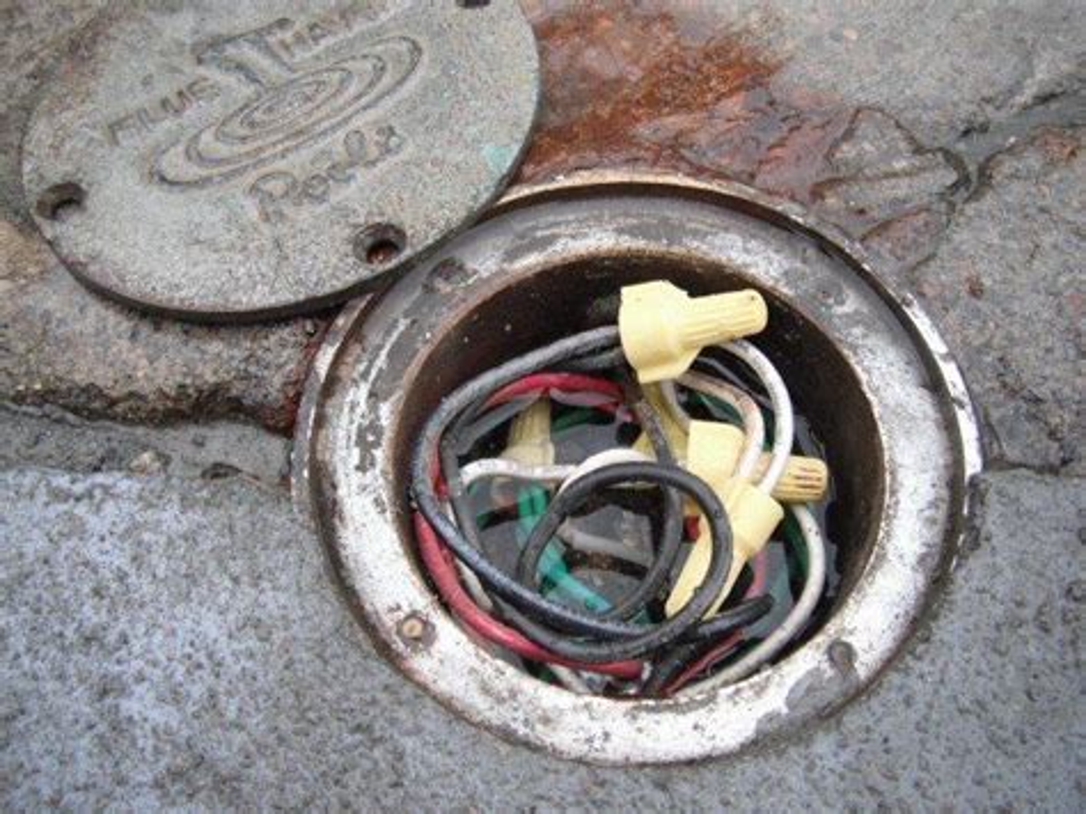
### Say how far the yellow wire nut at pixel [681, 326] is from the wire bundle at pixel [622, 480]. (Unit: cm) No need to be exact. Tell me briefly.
roughly 3 centimetres

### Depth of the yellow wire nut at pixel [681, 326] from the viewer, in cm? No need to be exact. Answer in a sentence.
I'd say 34 centimetres.

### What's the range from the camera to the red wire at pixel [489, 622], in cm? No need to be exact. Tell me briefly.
Looks like 33 centimetres.

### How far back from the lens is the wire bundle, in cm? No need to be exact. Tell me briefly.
Estimated at 34 centimetres.

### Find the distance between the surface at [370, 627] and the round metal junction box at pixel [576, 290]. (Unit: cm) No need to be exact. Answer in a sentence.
They're about 9 centimetres apart.

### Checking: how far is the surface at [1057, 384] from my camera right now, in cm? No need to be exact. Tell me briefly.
Roughly 33 centimetres.

